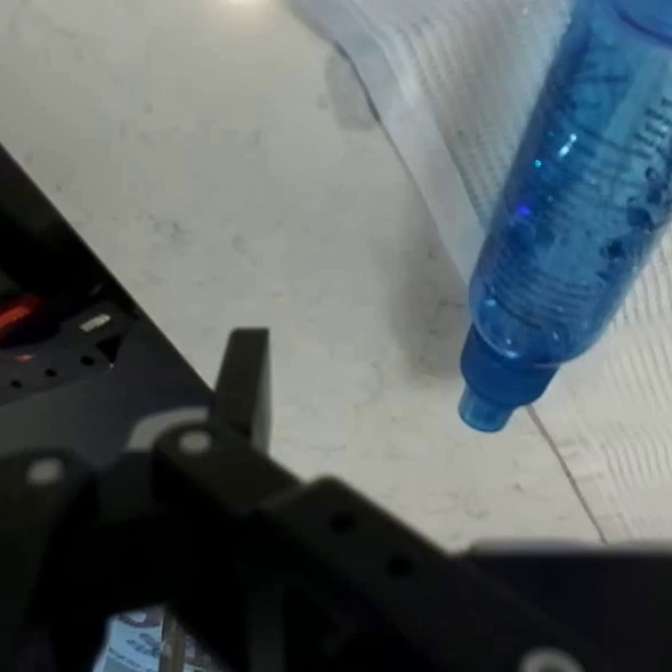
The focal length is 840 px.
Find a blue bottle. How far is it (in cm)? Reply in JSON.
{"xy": [662, 57], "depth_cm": 13.6}
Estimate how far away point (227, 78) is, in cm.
17.0
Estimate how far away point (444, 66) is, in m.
0.163
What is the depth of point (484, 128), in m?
0.173
